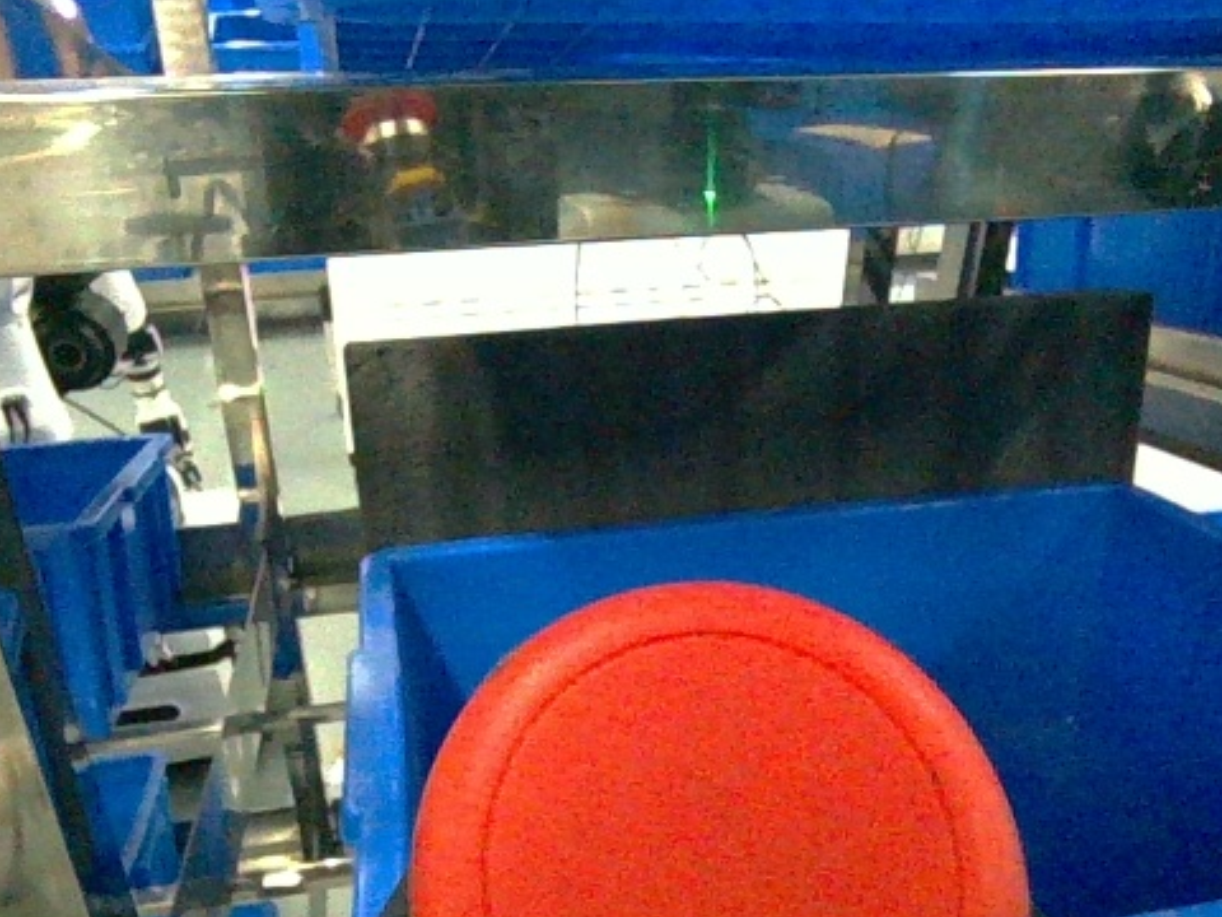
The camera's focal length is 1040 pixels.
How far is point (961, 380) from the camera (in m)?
0.598
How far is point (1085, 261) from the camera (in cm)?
101.1
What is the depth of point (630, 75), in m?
0.230
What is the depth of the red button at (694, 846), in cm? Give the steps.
Physical span ≈ 3.9 cm
Opposite edges: (413, 846), (1022, 846)
Apparent span = 1022 - 413 = 609 px
Depth = focal length · physical span / apparent span = 1040 · 3.9 / 609 = 6.7 cm
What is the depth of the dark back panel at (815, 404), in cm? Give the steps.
Physical span ≈ 46.8 cm
Opposite edges: (356, 447), (1144, 374)
Apparent span = √((1144 - 356)² + (447 - 374)²) = 791 px
Depth = focal length · physical span / apparent span = 1040 · 46.8 / 791 = 61.5 cm
